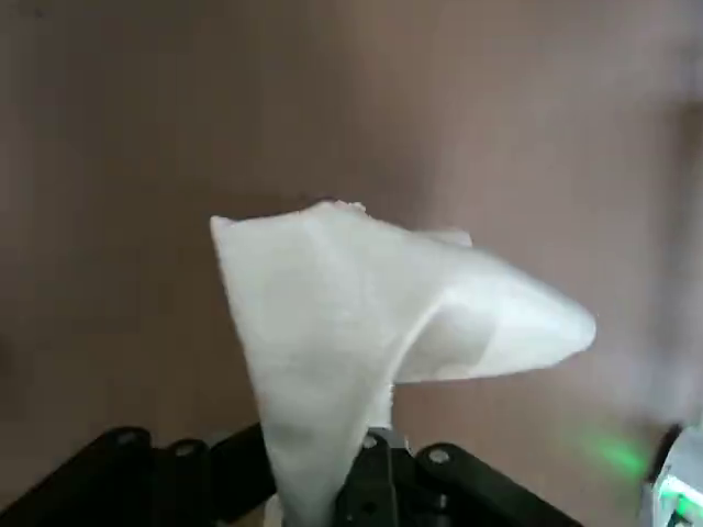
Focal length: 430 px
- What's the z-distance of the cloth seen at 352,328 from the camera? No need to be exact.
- The camera is 14 cm from the cloth seen at 352,328.
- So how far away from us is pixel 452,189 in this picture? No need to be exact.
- It's about 33 cm away.
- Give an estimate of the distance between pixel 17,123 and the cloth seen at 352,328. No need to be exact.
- I'd say 18 cm.
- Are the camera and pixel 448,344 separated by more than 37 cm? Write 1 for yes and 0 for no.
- 0
